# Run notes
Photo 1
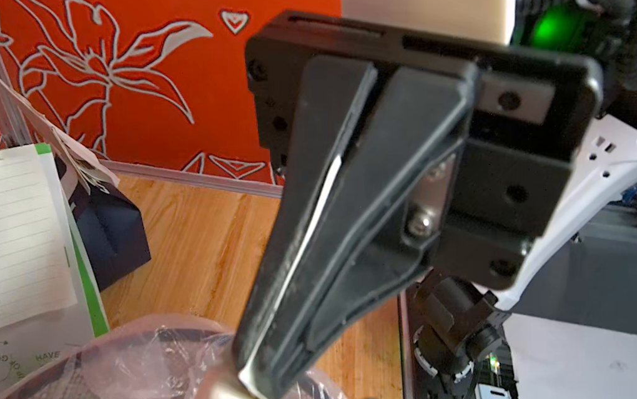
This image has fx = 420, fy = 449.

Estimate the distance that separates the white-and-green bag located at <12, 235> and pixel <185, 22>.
Measured point to point, the white-and-green bag located at <12, 235> and pixel <185, 22> are 40.9 cm apart.
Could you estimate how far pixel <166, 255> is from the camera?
The distance from the camera to pixel <166, 255> is 61.2 cm.
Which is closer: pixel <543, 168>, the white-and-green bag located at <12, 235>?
Comparing pixel <543, 168> and the white-and-green bag located at <12, 235>, the smaller distance from the camera belongs to pixel <543, 168>.
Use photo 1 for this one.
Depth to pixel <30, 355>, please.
The range from the camera to pixel <30, 355> is 36.8 cm.
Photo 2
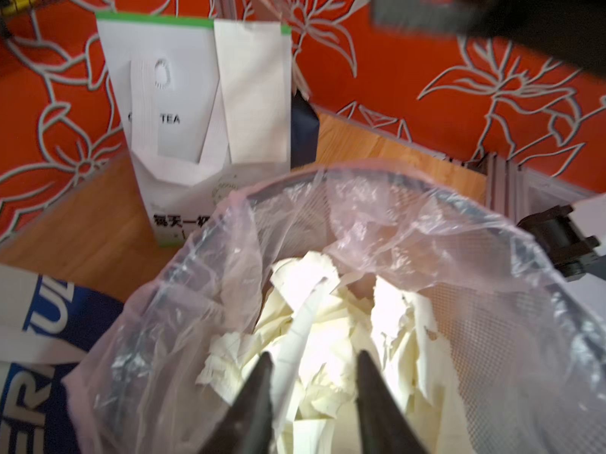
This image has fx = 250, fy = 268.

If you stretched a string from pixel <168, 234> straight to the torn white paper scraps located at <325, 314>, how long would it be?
The direct distance between pixel <168, 234> and the torn white paper scraps located at <325, 314> works out to 27.6 cm.
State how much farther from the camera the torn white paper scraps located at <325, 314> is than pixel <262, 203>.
Taking pixel <262, 203> as the reference, the torn white paper scraps located at <325, 314> are farther away by 6.2 cm.
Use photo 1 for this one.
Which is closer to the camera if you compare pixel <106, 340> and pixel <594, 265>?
Between pixel <106, 340> and pixel <594, 265>, the one more in the foreground is pixel <106, 340>.
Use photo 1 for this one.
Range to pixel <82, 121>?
Pixel <82, 121> has a depth from the camera of 75.5 cm.
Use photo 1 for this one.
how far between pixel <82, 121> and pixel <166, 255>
The segment joining pixel <82, 121> and pixel <166, 255> has a length of 34.2 cm.
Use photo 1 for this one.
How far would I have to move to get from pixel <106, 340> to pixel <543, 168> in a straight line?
In the real scene, pixel <106, 340> and pixel <543, 168> are separated by 23.1 cm, point to point.
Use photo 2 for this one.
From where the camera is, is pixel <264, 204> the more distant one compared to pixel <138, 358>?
Yes.
